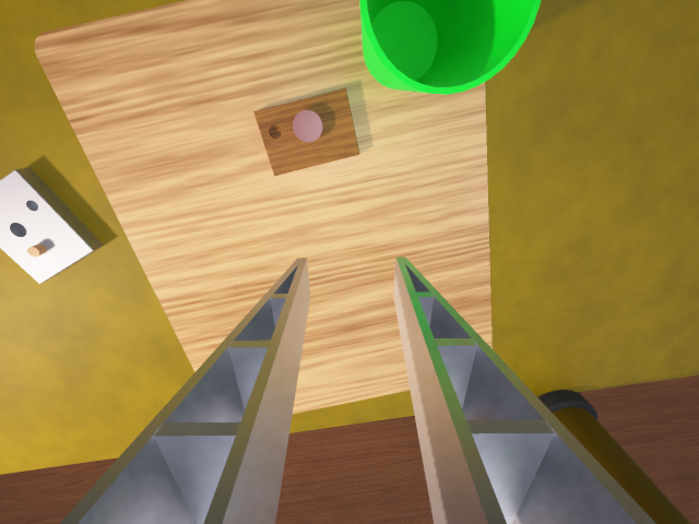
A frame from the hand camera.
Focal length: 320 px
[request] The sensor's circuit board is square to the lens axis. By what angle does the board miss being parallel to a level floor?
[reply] approximately 23°
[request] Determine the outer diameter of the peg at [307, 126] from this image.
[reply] approximately 23 mm
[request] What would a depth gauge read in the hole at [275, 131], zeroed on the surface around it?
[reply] approximately 4 mm
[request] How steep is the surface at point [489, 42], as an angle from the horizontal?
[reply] approximately 83°
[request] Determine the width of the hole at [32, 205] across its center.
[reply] approximately 9 mm
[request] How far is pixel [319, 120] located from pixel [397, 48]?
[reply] approximately 79 mm
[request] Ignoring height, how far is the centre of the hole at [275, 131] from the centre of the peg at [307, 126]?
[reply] approximately 26 mm
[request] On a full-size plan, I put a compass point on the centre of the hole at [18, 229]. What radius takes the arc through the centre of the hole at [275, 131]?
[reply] approximately 229 mm
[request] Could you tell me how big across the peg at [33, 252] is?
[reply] approximately 9 mm
